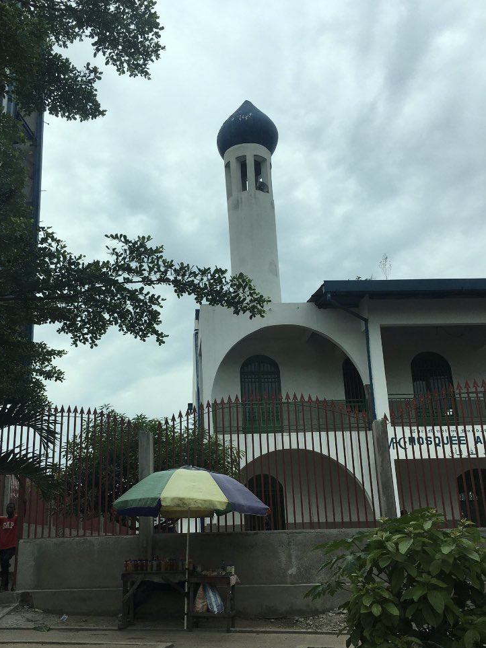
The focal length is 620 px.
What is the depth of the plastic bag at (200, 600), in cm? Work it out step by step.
Edge pixels: (202, 584), (202, 613)
Physical size ≈ 37.8 cm
Size in the image = 613 − 584 = 29 px
Distance from the camera = focal length × physical size / size in the image = 620 × 37.8 / 29 = 808.1 cm
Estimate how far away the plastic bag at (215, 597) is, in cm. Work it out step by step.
Edge pixels: (210, 585), (216, 614)
Physical size ≈ 38.1 cm
Size in the image = √((216 − 210)² + (614 − 585)²) = 30 px
Distance from the camera = focal length × physical size / size in the image = 620 × 38.1 / 30 = 787.4 cm
